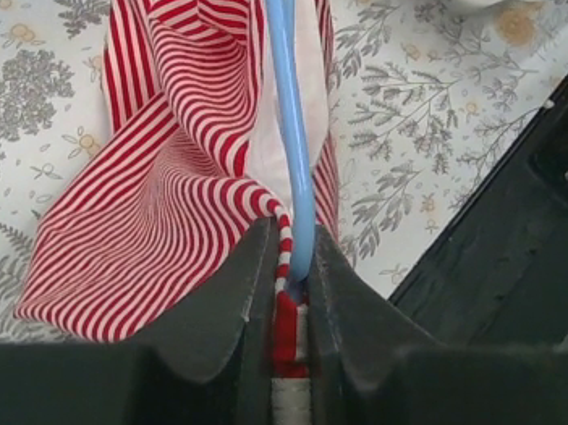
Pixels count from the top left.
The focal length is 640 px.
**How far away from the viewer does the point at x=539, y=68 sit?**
Around 54.5 cm.

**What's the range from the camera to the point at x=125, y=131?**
Around 40.5 cm.

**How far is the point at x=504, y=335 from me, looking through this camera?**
Around 48.2 cm.

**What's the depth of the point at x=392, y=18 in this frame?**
Around 52.1 cm.

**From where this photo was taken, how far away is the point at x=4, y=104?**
Around 43.4 cm.

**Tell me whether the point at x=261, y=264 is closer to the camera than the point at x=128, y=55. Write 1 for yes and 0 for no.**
1

